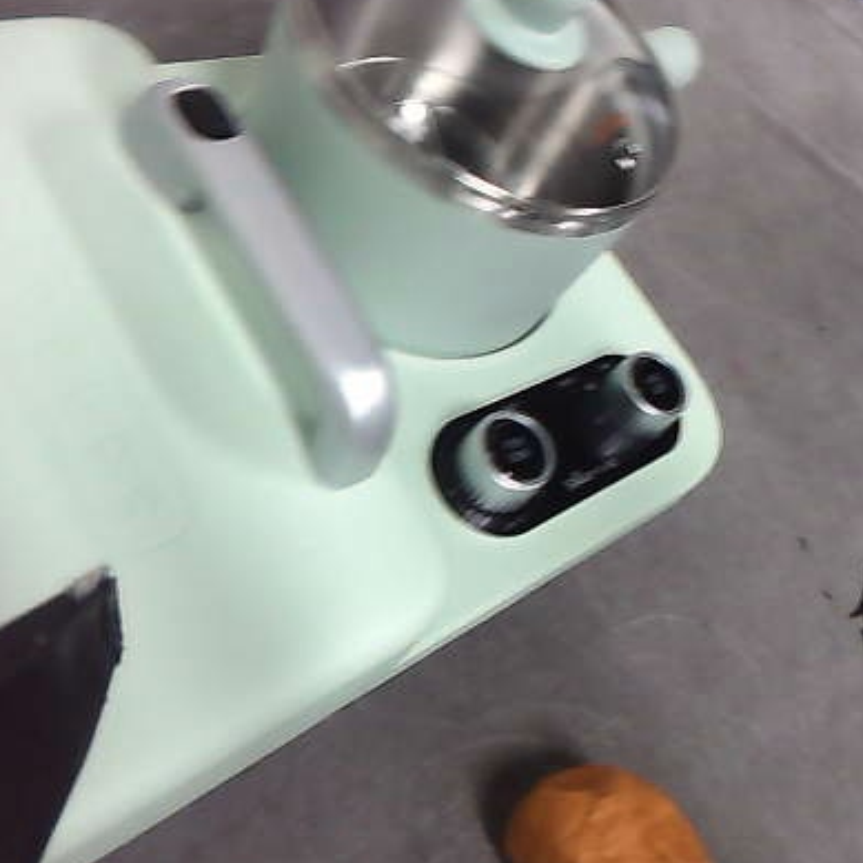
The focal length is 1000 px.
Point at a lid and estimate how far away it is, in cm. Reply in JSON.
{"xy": [489, 58], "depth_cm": 36.2}
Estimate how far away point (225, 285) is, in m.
0.33
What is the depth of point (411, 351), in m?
0.39
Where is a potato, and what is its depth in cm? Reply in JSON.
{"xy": [611, 828], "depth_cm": 34.9}
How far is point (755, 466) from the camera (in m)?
0.53
